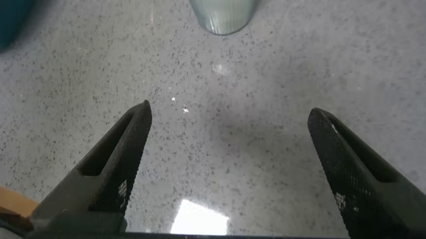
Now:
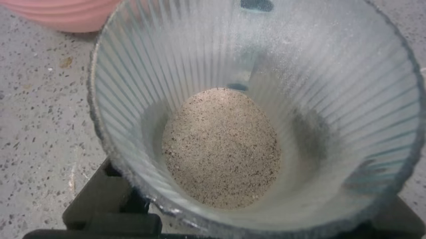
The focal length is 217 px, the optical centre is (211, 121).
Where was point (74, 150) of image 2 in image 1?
[150, 4]
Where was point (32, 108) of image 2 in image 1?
out of view
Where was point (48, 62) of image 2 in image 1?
out of view
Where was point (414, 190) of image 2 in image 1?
[343, 12]
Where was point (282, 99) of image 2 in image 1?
out of view
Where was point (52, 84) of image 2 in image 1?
out of view
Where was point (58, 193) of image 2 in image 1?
[146, 24]
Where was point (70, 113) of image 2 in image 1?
out of view
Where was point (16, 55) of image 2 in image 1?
out of view
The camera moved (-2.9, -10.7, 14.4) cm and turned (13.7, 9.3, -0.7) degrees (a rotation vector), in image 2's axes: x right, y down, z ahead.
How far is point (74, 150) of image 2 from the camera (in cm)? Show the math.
Same point in image 1: (150, 4)
Lens distortion: small
Corrected for the turn = (150, 4) rotated by (-13.7, -9.3, 0.7) degrees = (119, 59)
Shift in y = 59 − 150 = -91 px
Pixels from centre = 59 − 121 = -62 px
Depth = (focal length × move down − pixels from centre × move ahead) / shift = (217 × (-10.7) − (-62) × 14.4) / (-91) = (-2321.9 − (-892.8)) / (-91) = -1429.1 / (-91) = 15.7 cm
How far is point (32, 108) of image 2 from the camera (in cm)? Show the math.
Same point in image 1: out of view, so can't triangulate
Depth by eye ≈ 16.3 cm
